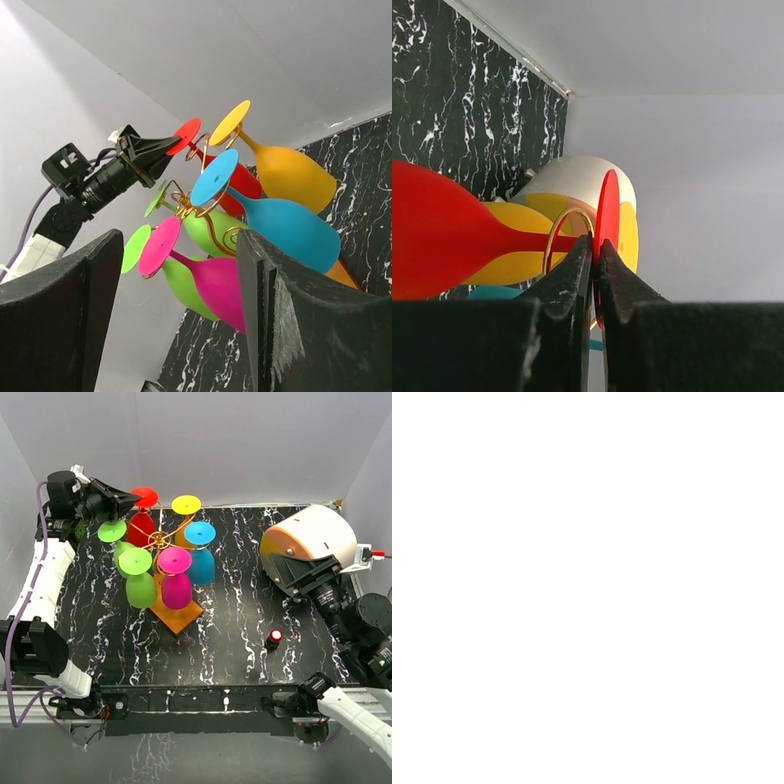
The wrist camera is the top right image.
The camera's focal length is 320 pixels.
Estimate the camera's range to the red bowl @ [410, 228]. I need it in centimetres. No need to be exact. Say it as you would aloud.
fifteen centimetres

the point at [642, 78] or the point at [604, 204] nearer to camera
the point at [604, 204]

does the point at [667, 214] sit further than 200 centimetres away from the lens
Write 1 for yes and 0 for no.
0

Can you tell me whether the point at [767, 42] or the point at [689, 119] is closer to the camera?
the point at [767, 42]

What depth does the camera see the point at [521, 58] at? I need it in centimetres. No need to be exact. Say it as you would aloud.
sixty-nine centimetres

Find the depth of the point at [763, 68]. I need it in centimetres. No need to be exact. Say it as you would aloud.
sixty-six centimetres

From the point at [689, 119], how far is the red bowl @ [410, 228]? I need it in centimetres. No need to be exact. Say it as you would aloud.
eighty centimetres

